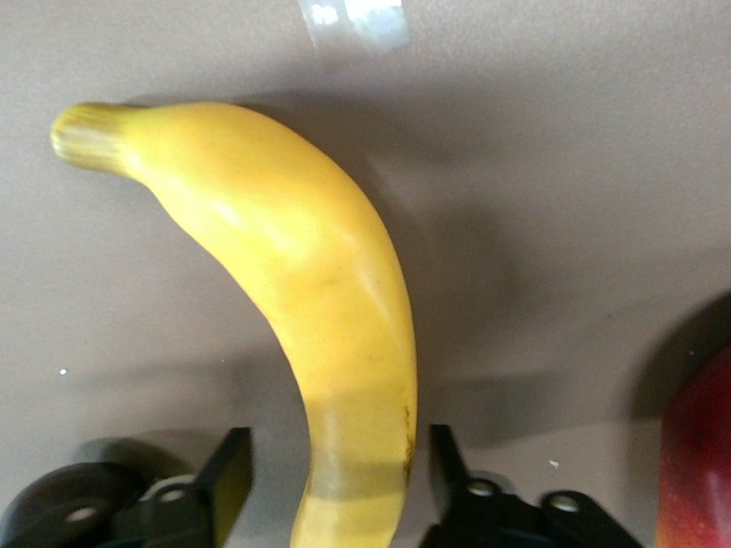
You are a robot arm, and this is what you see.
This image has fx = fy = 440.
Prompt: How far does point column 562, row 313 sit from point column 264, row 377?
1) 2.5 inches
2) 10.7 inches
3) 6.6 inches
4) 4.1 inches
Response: 4

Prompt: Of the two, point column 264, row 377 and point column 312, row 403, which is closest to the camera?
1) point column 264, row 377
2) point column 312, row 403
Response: 2

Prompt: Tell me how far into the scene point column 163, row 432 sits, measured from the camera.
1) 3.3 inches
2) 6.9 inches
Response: 2

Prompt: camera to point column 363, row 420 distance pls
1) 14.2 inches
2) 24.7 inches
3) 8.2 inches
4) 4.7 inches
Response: 4

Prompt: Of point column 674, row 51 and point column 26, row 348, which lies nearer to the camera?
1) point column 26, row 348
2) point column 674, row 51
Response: 2

